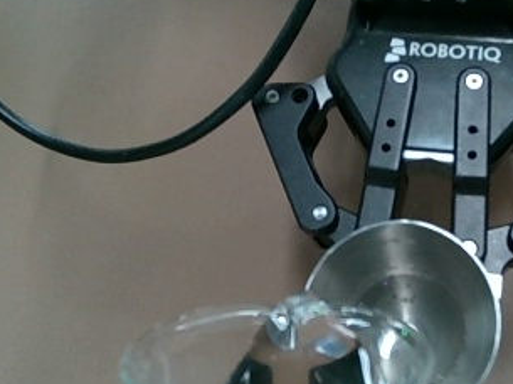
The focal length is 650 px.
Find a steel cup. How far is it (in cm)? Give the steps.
Position in the image: (407, 309)
Edge pixels: (353, 231), (485, 378)
Apparent size = √((485 − 353)² + (378 − 231)²) = 198 px
Actual size ≈ 5.3 cm
Depth = focal length × actual size / apparent size = 650 × 5.3 / 198 = 17.4 cm
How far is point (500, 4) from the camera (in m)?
0.213
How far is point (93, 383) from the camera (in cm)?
32.4
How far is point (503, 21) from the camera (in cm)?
21.9
